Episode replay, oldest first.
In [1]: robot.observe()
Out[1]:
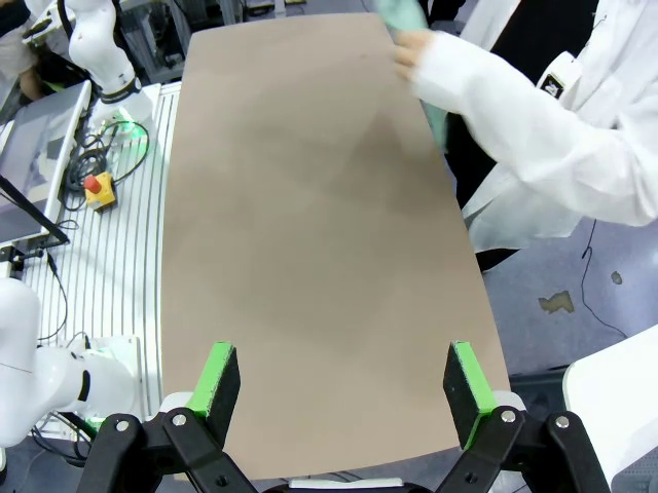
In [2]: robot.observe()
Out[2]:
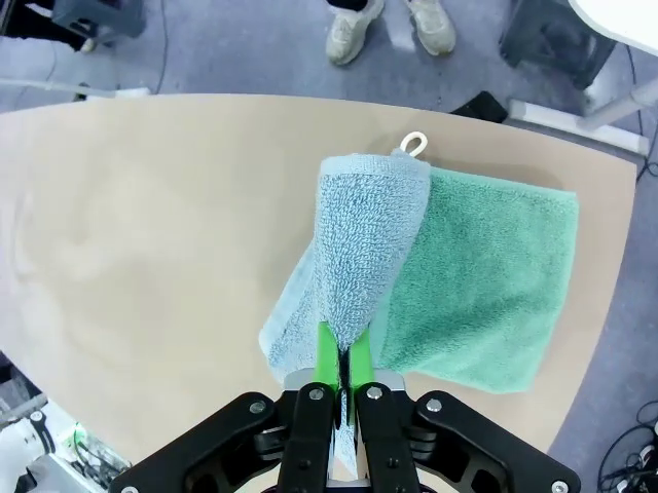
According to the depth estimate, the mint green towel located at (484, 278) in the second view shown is 287mm from the camera.
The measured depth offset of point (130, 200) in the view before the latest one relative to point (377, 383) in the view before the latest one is 302mm.
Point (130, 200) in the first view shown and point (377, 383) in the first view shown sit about 774mm from each other.
